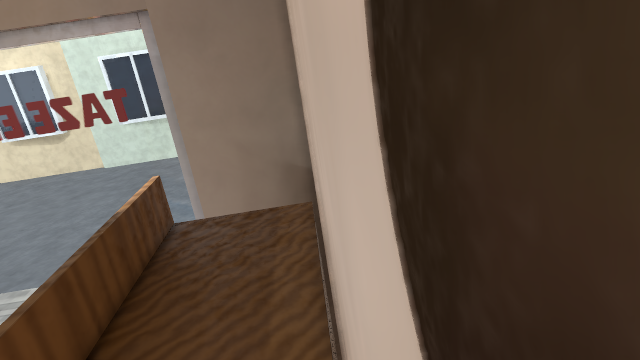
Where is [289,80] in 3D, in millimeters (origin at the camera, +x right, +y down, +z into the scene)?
(-108, -353, 1350)

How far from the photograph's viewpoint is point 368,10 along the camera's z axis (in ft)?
1.90

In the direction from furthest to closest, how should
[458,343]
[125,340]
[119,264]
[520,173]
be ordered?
[119,264] → [125,340] → [458,343] → [520,173]

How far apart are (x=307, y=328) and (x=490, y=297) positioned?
0.35m

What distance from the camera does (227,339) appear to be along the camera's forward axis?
23.26 inches

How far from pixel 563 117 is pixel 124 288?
2.551 feet

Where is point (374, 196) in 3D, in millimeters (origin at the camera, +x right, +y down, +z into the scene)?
(3, 1, 24)

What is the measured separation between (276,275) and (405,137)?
0.40 meters

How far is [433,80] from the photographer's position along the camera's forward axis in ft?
1.15

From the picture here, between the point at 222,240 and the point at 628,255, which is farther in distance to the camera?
the point at 222,240

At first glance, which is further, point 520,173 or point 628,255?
point 520,173

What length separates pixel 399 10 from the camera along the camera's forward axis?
1.382 feet

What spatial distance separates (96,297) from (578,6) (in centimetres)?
73.6

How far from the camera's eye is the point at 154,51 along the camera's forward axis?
1.32m

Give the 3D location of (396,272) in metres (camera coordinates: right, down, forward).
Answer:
(0.004, 0.005, 0.021)

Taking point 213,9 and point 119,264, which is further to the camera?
point 213,9

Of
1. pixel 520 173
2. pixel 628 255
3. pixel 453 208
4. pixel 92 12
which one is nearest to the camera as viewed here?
pixel 628 255

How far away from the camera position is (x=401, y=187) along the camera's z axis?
1.792 ft

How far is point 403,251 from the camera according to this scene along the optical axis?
602 mm

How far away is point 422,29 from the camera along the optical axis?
35.8cm

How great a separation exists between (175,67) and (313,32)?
54.76 inches

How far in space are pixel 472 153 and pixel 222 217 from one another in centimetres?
83.9

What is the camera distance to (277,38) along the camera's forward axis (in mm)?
1300
